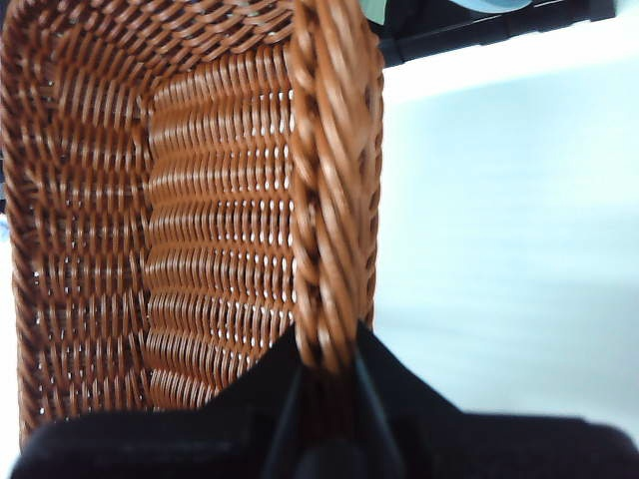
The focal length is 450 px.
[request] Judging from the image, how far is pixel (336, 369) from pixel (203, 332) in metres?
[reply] 0.128
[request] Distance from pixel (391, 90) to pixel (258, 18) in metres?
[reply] 0.274
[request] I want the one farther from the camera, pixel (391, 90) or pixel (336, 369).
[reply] pixel (391, 90)
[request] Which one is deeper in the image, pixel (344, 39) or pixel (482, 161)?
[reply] pixel (482, 161)
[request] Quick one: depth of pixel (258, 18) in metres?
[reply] 0.183
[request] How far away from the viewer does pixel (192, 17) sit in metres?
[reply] 0.192
